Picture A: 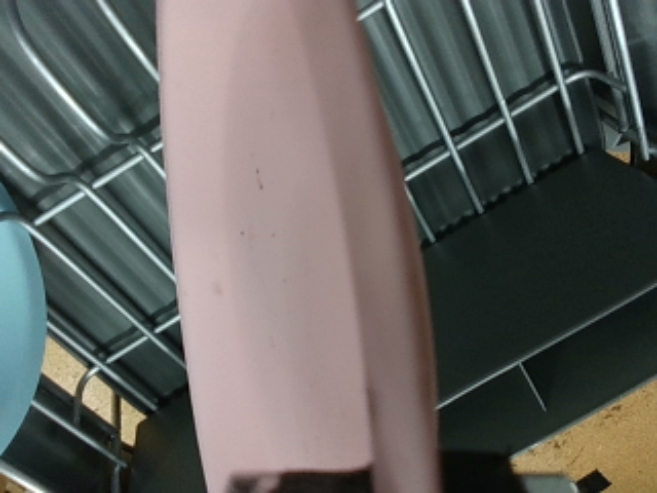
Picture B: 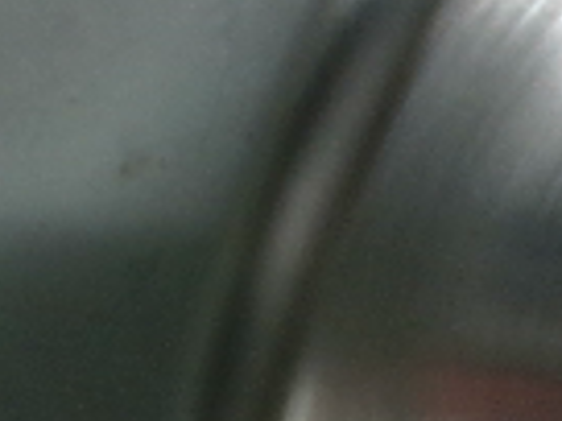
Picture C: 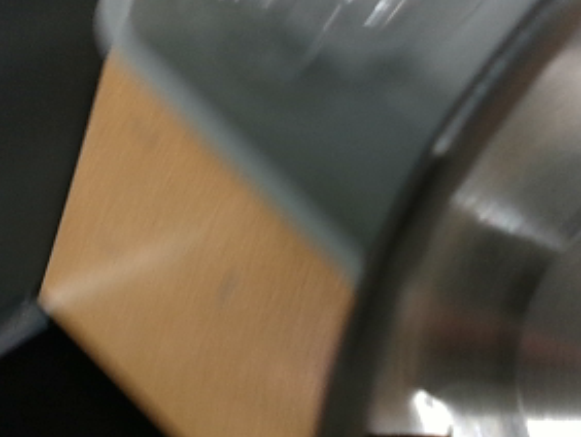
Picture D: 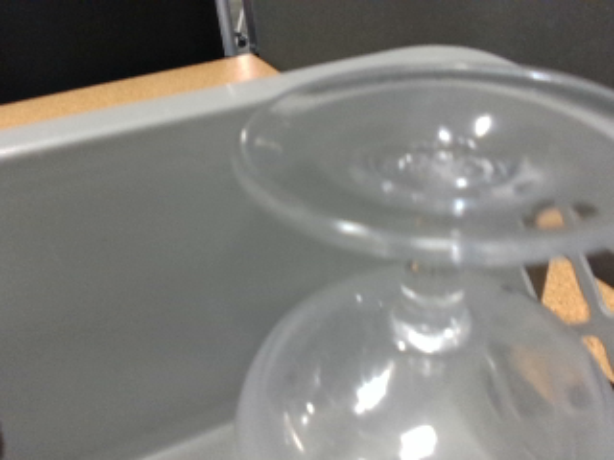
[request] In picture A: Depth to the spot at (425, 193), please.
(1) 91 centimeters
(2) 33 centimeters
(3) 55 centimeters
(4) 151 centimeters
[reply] 2
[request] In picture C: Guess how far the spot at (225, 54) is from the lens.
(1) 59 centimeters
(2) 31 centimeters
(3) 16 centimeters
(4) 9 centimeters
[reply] 2
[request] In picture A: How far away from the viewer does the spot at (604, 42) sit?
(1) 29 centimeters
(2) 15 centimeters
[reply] 1
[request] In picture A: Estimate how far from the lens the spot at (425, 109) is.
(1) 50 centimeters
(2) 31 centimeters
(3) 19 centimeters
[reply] 2
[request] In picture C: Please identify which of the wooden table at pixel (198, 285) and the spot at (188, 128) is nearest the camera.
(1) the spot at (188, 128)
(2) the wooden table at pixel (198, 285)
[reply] 1
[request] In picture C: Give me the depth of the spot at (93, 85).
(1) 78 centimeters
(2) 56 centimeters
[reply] 2
